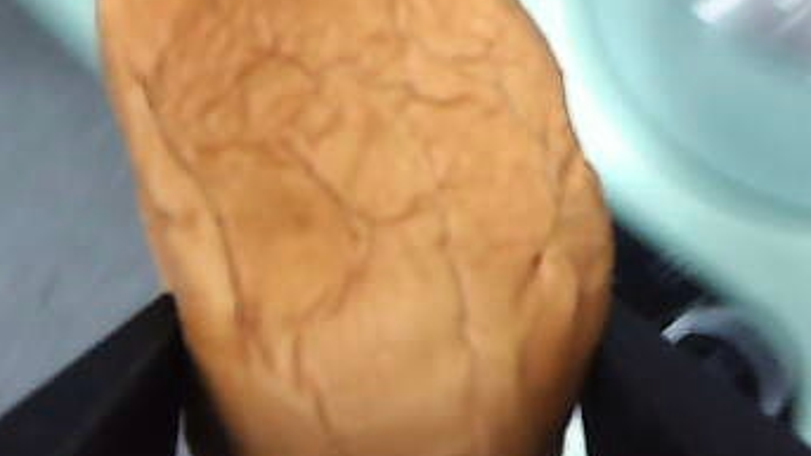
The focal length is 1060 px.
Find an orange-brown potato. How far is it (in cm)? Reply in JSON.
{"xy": [346, 171], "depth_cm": 10.5}
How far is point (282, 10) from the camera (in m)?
0.110
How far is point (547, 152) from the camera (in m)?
0.109
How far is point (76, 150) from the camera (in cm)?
39.4
